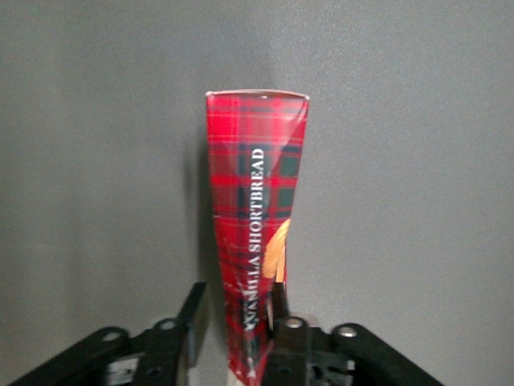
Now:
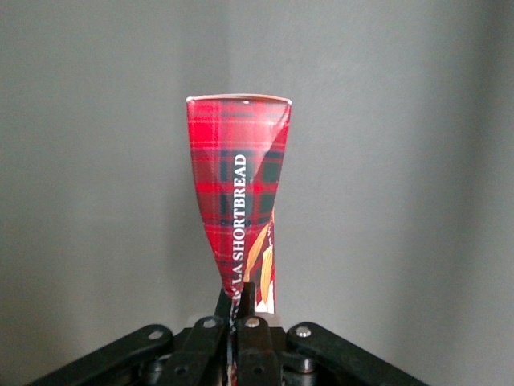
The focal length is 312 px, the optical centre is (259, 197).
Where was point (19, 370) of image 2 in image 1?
out of view
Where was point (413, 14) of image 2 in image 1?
out of view
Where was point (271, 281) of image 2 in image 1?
moved
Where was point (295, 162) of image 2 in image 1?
[378, 146]
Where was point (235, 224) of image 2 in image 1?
moved
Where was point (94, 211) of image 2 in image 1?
[14, 235]
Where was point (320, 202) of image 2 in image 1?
[418, 217]
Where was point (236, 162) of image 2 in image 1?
moved
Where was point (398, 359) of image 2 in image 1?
out of view
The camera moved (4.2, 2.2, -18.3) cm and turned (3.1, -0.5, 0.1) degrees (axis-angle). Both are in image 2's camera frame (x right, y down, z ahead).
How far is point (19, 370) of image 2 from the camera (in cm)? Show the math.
Same point in image 1: out of view, so can't triangulate
Estimated depth: about 42.2 cm
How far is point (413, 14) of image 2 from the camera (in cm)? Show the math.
Same point in image 1: out of view, so can't triangulate
Estimated depth: about 40.0 cm
